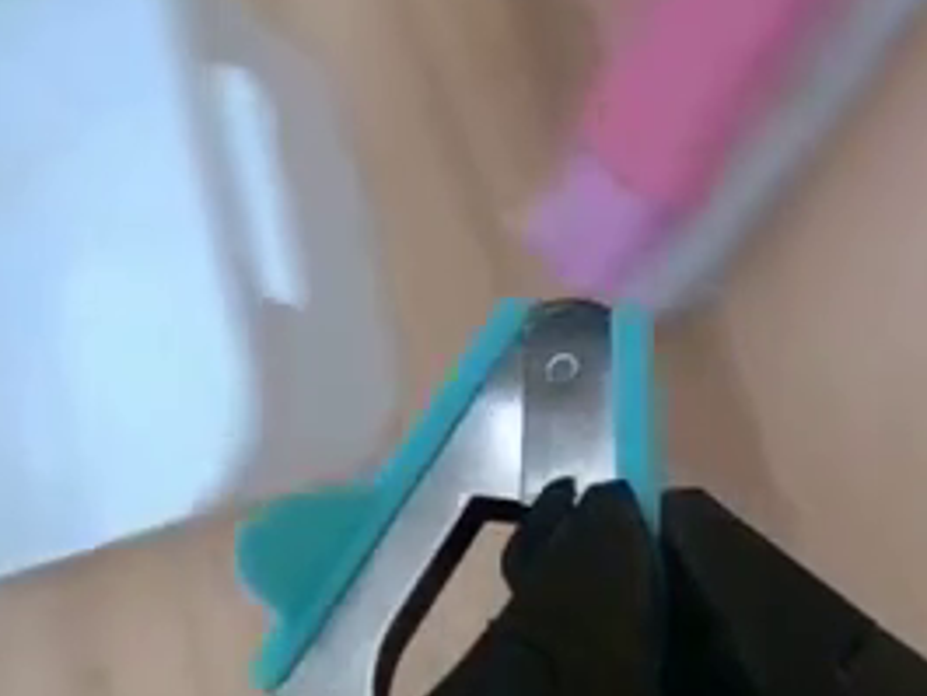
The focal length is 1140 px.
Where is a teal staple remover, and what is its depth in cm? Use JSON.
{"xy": [536, 414], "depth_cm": 12.5}
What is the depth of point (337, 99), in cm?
31.5
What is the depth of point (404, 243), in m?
0.307
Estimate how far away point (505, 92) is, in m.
0.299
